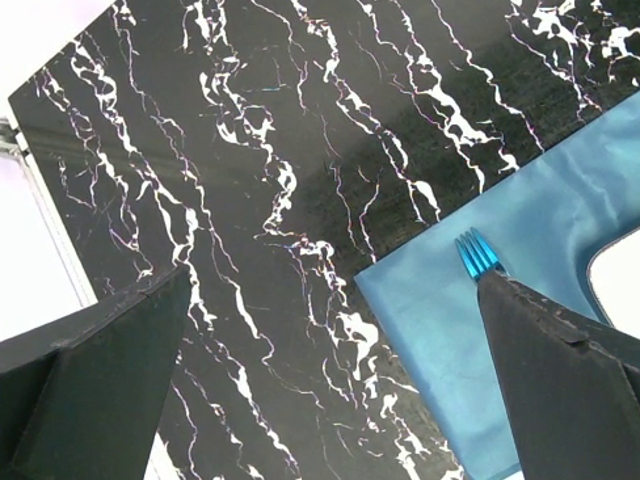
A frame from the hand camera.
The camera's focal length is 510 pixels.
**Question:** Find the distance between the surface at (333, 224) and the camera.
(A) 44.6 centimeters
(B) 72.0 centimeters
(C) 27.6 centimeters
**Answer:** A

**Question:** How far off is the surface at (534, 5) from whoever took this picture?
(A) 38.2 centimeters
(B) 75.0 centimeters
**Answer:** A

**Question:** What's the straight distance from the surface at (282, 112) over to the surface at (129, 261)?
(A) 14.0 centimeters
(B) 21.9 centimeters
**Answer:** B

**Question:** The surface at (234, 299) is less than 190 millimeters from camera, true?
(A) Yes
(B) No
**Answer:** B

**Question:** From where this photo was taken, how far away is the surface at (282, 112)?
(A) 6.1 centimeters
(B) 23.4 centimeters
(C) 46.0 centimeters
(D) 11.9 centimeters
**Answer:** C

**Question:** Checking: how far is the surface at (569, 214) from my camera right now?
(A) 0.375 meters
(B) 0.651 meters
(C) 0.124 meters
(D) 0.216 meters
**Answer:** A

